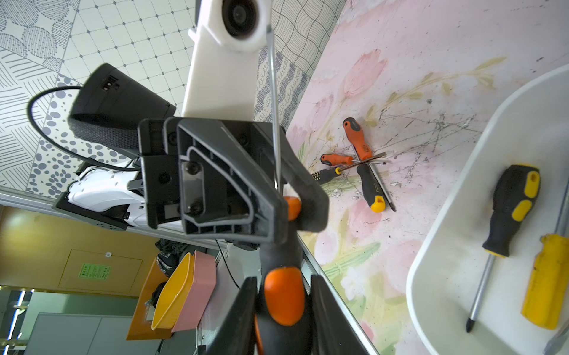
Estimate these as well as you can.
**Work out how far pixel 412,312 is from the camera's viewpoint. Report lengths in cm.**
18.4 cm.

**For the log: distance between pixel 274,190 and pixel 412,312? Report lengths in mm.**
201 mm.

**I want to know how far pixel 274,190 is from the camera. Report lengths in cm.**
7.5 cm.

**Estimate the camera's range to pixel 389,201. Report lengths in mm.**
304 mm.

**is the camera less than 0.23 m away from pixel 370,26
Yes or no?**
No.

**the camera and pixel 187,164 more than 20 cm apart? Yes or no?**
No.

